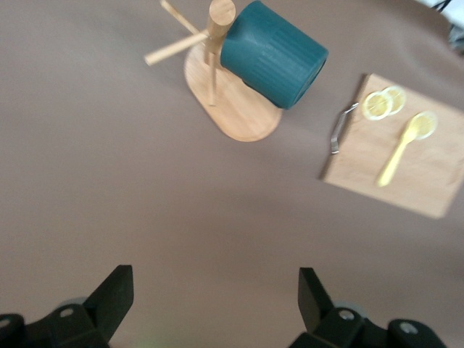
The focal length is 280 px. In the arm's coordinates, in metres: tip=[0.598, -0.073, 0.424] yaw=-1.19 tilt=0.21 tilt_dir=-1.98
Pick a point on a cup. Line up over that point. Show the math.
Cup: at (272, 54)
Where the gripper would land: (197, 159)
Offset right in the picture ~ 0.077 m
Offset up in the picture ~ 0.152 m
Picture right, in the arm's axes = (cos(yaw), sin(yaw)) = (cos(-1.19), sin(-1.19)) = (0.372, -0.928)
Picture up, in the arm's axes = (-sin(yaw), cos(yaw)) = (0.928, 0.372)
Move = offset right * picture right + offset up * picture up = 0.077 * (0.372, -0.928) + 0.152 * (0.928, 0.372) = (0.170, -0.015) m
Goal = tip + move = (0.598, -0.073) + (0.170, -0.015) = (0.768, -0.088) m
Length of the move = sqrt(0.170**2 + (-0.015)**2) = 0.171 m
Already lined up (within 0.02 m)? 0.171 >= 0.02, so no
